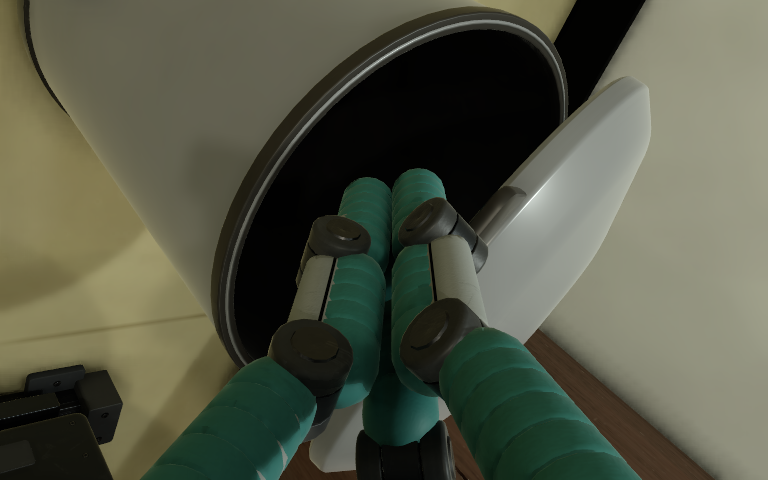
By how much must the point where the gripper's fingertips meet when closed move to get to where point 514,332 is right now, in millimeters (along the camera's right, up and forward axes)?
(49, -42, 59)

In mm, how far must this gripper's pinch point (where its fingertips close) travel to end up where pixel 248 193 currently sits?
84

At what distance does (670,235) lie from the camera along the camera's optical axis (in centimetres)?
80.9

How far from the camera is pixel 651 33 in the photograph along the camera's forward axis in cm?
81.8

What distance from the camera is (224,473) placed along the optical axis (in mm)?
75

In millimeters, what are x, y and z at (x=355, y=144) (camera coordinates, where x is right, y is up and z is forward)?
(-26, 88, 520)

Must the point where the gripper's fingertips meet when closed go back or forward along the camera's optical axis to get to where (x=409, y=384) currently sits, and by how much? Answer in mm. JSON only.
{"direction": "back", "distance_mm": 65}

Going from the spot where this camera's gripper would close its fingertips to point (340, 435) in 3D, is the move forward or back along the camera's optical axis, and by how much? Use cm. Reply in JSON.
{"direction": "forward", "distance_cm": 4.8}

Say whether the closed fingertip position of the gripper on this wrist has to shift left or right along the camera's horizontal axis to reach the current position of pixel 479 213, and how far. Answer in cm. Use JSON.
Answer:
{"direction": "right", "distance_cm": 2.4}

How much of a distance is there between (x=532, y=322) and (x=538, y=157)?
0.08m

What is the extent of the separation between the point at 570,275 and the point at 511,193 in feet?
0.29

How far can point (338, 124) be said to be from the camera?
53.6cm

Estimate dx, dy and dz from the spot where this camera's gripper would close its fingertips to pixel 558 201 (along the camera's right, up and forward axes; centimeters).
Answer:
(5.7, 0.8, 2.6)

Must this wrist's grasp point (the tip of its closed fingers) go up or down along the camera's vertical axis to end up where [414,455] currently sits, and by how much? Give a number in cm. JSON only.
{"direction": "down", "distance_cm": 4.6}

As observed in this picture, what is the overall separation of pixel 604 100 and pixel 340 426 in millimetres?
157

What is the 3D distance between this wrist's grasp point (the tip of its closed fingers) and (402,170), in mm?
322

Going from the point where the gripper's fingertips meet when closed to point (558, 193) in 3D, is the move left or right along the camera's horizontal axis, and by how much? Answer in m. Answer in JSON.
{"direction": "right", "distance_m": 0.056}

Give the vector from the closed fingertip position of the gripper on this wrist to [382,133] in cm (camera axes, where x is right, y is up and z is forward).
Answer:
(-0.5, 9.0, 33.4)

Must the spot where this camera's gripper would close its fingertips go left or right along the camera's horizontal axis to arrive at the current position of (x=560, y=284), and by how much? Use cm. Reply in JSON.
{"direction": "right", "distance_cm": 7.0}

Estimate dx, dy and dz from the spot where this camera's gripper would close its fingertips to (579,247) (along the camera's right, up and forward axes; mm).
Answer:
(74, -8, 57)
